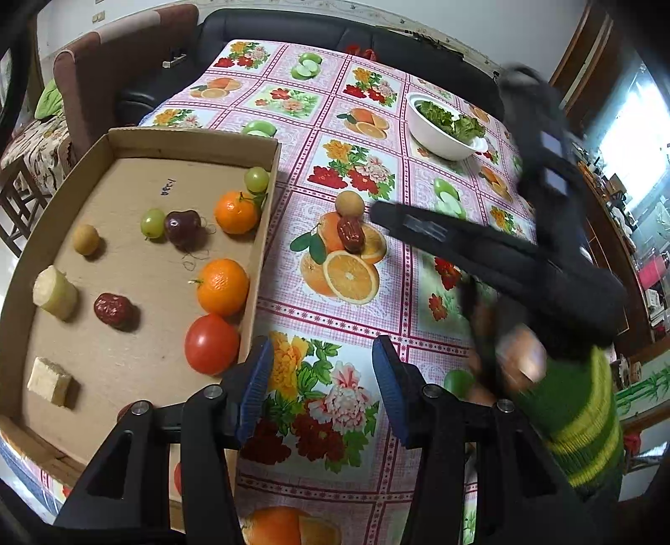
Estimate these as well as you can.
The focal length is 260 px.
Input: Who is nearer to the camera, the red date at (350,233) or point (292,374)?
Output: Weighing the red date at (350,233) against point (292,374) for camera distance, the nearer is point (292,374).
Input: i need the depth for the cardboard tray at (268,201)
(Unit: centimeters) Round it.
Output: The cardboard tray at (268,201) appears at a camera distance of 18 cm.
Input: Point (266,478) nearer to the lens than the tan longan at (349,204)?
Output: yep
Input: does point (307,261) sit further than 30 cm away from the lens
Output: nope
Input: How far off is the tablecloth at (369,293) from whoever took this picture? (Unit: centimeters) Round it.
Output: From the viewpoint of this photo, the tablecloth at (369,293) is 20 cm away.
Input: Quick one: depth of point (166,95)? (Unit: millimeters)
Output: Along the camera's viewing axis, point (166,95) is 785 mm out.
